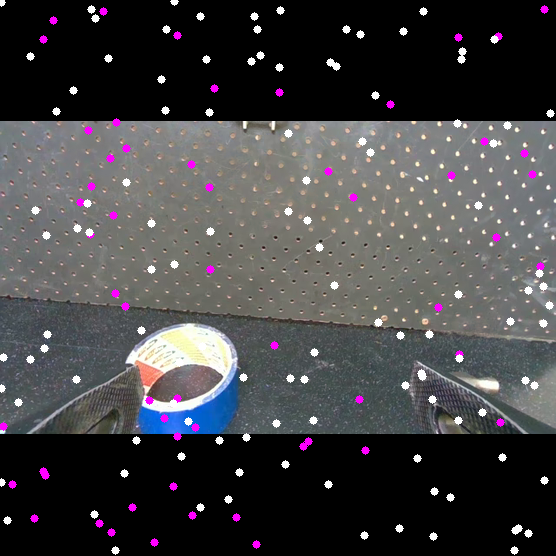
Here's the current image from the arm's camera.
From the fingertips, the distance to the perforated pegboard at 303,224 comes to 23.5 centimetres.
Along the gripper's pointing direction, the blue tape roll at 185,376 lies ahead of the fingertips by 12.4 centimetres.
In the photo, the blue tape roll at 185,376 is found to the left of the gripper.
